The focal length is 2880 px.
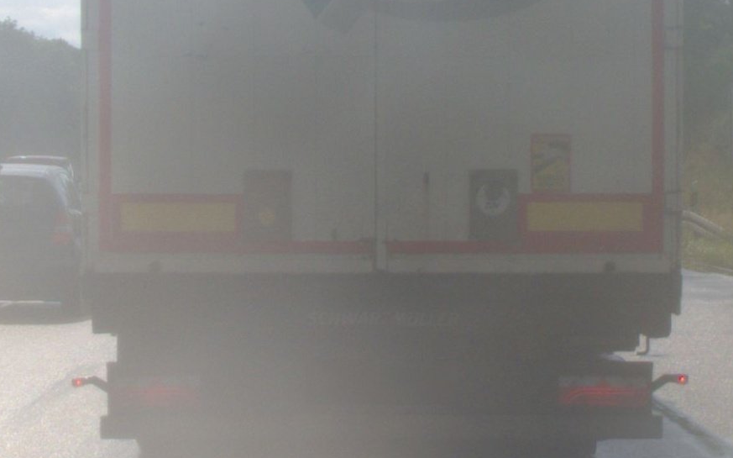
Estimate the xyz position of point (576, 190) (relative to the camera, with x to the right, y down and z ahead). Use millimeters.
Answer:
(881, -161, 12163)

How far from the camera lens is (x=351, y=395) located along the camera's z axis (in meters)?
12.3

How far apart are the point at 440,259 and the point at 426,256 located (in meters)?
0.08

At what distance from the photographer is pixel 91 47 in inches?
470

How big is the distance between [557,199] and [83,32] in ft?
6.85

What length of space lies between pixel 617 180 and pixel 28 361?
8.48ft

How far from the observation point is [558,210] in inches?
471

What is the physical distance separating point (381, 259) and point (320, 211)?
43 centimetres

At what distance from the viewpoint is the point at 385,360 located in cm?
1504

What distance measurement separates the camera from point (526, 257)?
1200cm

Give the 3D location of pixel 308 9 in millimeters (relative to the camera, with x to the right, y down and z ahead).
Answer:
(-240, -911, 12018)

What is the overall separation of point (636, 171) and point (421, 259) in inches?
40.0

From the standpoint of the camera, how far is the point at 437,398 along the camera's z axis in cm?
1228

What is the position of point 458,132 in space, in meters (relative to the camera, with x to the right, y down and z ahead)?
(0.39, -0.41, 12.28)

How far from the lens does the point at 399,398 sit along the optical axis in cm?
1228

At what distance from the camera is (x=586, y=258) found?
39.4 feet

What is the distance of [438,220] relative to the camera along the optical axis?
1224cm

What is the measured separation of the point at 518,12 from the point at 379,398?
174 cm
